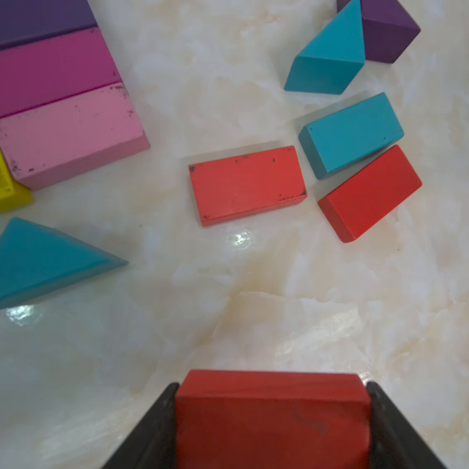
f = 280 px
distance from camera to the dark red brick located at (x=271, y=430)	0.079 meters
the orange-red brick located at (x=246, y=185) to the teal brick located at (x=351, y=132) dist	0.071 meters
width of the teal brick located at (x=351, y=132)	0.030 meters
width of the orange-red brick located at (x=246, y=185) in scene	0.030 meters
